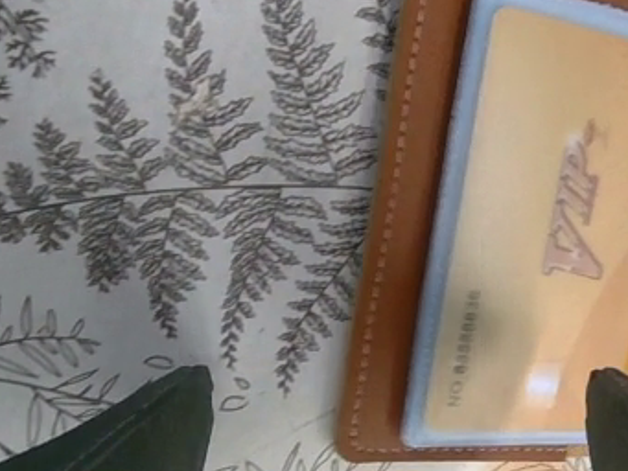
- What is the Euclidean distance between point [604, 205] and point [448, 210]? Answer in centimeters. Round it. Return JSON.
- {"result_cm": 4}
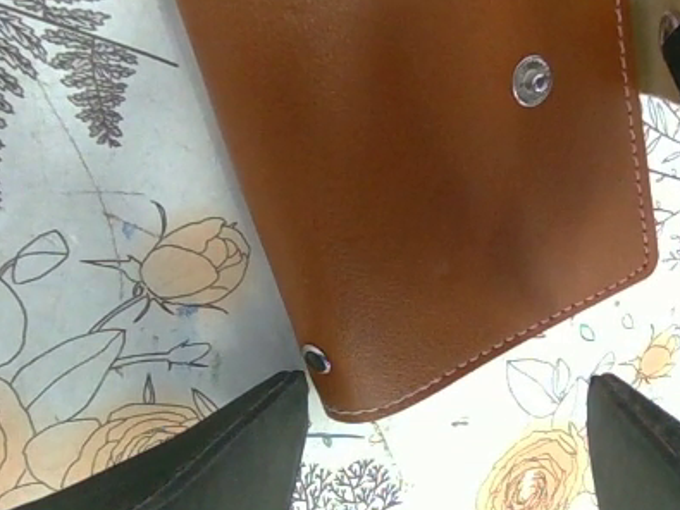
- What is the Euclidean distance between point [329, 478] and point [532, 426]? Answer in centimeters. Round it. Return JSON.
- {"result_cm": 6}
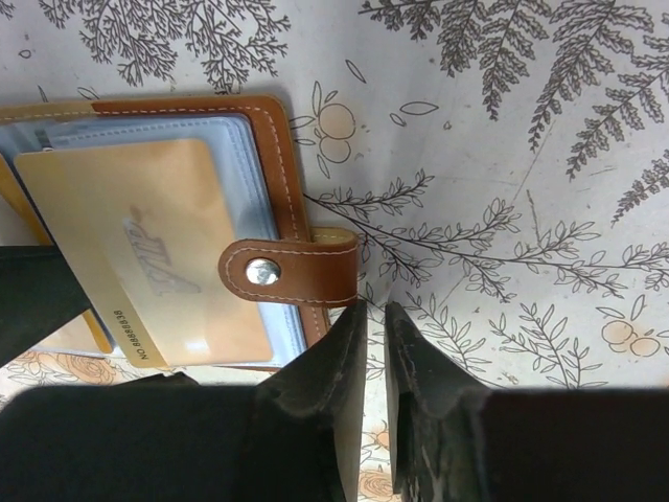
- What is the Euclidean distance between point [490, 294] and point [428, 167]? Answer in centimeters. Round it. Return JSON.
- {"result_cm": 5}
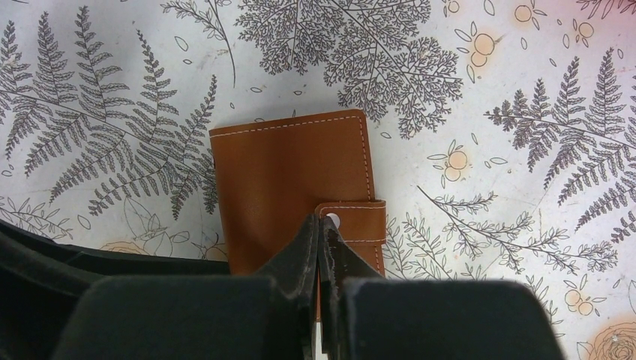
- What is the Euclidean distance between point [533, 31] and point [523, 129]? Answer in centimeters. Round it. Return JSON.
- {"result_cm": 5}
